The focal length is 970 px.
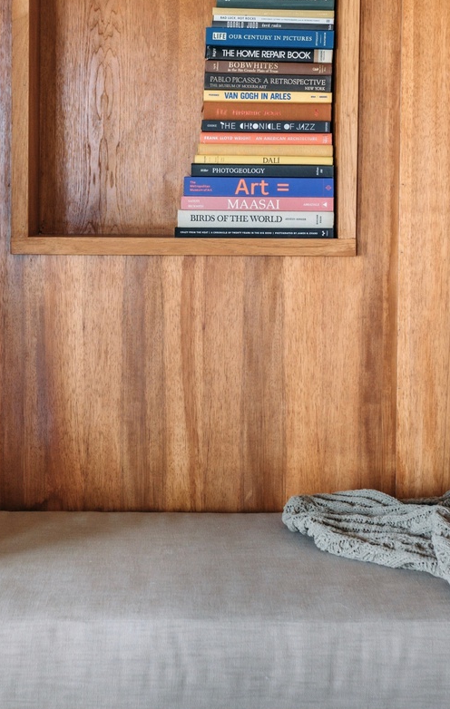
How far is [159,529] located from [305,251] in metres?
0.70

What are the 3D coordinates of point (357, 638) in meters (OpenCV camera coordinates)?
(0.21, 0.46, 1.63)

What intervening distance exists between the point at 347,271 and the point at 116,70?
748mm

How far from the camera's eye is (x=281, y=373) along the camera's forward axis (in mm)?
2281

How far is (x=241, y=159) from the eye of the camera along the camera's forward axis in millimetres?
2211

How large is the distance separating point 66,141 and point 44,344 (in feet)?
1.68

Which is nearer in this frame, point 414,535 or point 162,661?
point 162,661

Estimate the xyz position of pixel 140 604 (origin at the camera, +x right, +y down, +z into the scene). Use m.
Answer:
(-0.14, 0.41, 1.65)

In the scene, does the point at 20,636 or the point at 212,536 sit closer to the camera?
the point at 20,636

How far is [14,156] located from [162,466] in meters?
0.80

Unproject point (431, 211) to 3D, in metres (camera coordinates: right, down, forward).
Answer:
(0.48, -0.33, 2.26)

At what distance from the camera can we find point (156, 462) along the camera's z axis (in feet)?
7.49

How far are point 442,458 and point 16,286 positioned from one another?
1.07 metres

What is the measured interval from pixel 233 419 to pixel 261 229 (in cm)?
45

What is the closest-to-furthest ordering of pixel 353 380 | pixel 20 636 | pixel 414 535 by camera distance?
pixel 20 636
pixel 414 535
pixel 353 380

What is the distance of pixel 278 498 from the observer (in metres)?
2.31

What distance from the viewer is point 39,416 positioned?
7.40ft

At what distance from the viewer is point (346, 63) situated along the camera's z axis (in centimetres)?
219

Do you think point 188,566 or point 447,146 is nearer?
point 188,566

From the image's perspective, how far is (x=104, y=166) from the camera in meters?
2.36

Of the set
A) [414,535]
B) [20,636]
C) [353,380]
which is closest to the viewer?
[20,636]

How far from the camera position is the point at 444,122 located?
7.32 ft

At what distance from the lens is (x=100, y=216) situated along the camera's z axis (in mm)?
2370
